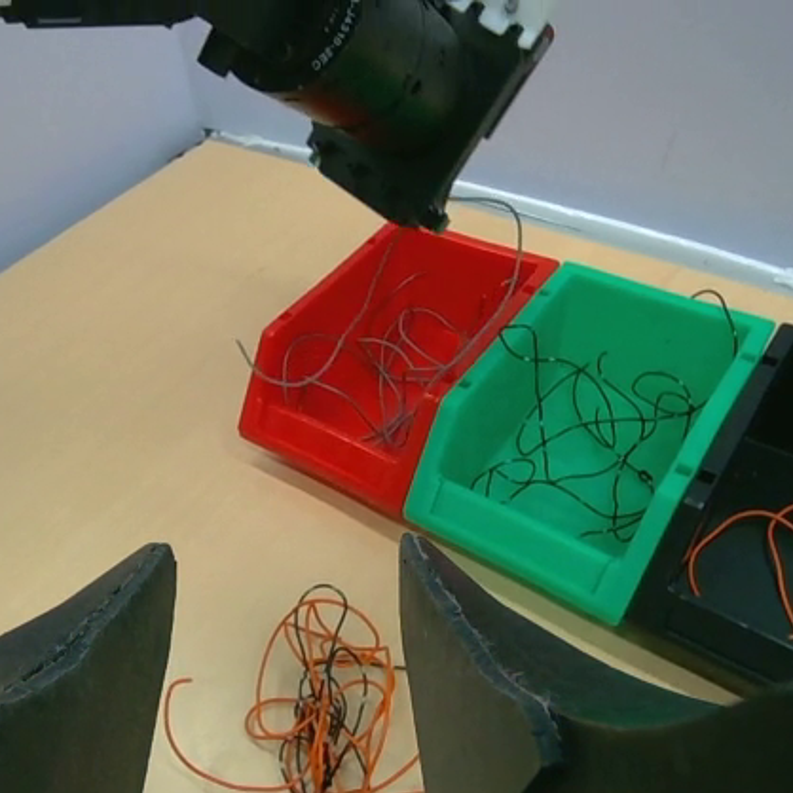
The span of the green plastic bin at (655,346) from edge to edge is 4.6 inches.
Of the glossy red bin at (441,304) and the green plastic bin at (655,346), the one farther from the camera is the glossy red bin.
